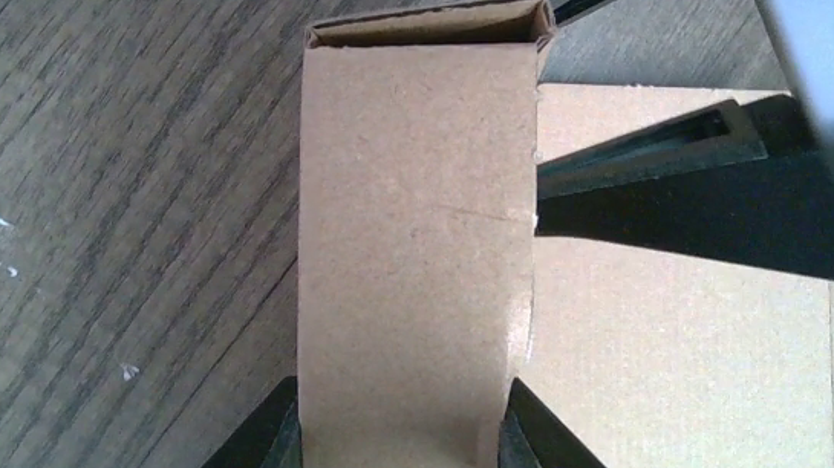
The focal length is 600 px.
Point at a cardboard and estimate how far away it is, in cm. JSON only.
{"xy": [415, 208], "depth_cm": 7.4}
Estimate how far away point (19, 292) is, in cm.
17.9
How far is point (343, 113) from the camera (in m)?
0.074
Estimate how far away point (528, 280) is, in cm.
7.5
